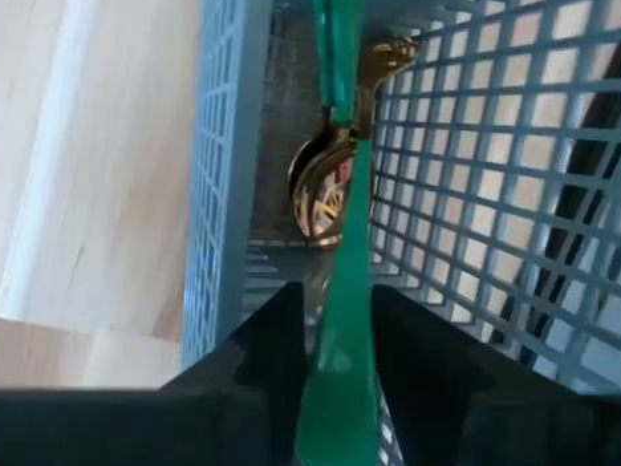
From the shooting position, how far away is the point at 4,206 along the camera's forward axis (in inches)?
6.78

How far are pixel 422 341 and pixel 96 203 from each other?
157mm

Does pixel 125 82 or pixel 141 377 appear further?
pixel 141 377

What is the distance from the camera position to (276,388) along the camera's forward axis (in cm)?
6.4

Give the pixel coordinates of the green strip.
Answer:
(339,311)

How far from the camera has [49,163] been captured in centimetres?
17.3

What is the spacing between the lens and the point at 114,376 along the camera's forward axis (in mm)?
206

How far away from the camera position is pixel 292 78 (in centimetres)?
19.0

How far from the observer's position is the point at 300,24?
185 millimetres

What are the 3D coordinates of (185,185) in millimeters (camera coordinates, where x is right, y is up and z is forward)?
(-56, 21, 191)

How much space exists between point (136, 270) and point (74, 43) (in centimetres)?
9.7

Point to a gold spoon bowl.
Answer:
[328,191]

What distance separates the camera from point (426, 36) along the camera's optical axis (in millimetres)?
190

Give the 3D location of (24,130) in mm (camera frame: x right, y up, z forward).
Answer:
(-114, 41, 167)

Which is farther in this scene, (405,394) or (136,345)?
(136,345)

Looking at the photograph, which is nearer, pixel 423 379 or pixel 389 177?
pixel 423 379

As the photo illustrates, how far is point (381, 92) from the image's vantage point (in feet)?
0.67

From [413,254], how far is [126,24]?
0.524ft

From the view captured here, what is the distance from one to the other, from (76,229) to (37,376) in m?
0.07
